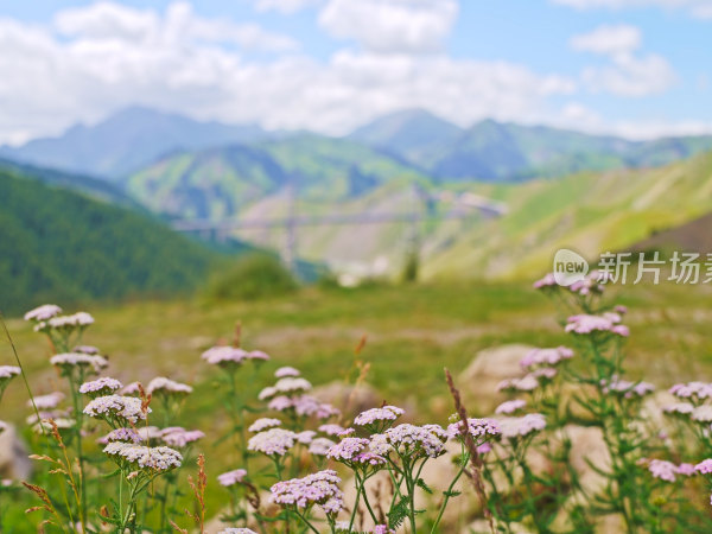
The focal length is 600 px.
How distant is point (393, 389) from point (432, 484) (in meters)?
8.56

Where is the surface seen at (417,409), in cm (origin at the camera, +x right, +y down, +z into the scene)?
(137, 323, 1365)

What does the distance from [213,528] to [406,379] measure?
11264 mm

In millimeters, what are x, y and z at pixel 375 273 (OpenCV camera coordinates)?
(1450, 498, 45235)

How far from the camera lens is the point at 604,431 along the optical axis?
203 inches

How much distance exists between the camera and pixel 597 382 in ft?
17.5

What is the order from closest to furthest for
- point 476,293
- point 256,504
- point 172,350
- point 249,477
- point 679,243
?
point 256,504
point 249,477
point 172,350
point 476,293
point 679,243

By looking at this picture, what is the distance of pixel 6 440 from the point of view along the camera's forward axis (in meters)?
11.5

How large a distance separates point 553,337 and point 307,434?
17391 mm

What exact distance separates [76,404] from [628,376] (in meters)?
9.56

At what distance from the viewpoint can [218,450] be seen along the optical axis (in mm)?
11751

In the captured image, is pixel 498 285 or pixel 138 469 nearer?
pixel 138 469

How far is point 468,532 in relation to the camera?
5.66 m

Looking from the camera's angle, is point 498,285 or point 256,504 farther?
point 498,285

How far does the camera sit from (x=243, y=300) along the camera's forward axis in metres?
41.3

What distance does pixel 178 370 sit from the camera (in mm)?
18467

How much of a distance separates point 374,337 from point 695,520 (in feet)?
56.9

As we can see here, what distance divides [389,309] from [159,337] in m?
10.8

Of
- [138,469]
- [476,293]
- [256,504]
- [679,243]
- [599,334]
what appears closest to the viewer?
[138,469]

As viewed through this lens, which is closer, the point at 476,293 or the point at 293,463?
the point at 293,463

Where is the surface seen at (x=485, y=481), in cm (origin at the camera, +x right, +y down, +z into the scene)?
(105, 174, 493)

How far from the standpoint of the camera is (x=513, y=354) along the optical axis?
13.8 meters

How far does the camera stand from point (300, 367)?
18448mm
